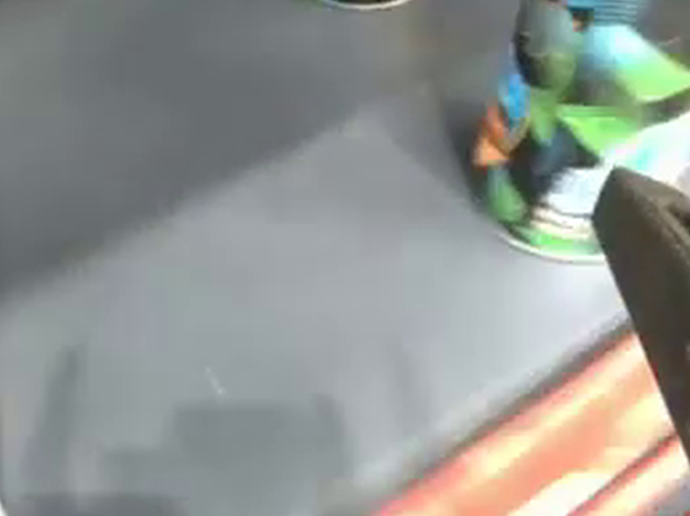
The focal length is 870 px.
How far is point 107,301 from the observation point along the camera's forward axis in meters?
0.296

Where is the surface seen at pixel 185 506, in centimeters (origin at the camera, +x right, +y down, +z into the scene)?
(-4.8, 7.4, 25.6)

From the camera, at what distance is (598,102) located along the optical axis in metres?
0.257

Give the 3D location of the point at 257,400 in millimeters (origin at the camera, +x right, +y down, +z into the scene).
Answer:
(-29, 46, 278)

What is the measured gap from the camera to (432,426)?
0.915 ft

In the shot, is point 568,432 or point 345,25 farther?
point 345,25

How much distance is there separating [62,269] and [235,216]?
6.7 centimetres

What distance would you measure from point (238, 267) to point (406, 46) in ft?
0.438

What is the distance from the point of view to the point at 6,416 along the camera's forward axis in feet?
0.877

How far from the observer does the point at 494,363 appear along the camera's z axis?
294 mm

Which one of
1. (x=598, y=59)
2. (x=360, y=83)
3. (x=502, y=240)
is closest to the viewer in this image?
(x=598, y=59)

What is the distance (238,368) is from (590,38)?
14.3cm

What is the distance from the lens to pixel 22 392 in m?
0.273

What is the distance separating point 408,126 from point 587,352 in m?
0.111

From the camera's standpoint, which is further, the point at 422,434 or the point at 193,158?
the point at 193,158

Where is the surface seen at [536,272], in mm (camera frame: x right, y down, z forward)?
(64, 5, 315)

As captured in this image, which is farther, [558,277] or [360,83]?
[360,83]

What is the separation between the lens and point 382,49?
14.85 inches

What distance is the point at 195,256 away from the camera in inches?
12.18

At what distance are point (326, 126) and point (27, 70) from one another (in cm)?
13.3

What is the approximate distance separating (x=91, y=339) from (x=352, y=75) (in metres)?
0.159

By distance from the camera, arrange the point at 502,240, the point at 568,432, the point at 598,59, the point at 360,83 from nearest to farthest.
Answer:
the point at 598,59
the point at 568,432
the point at 502,240
the point at 360,83

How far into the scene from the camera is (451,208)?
0.329 metres
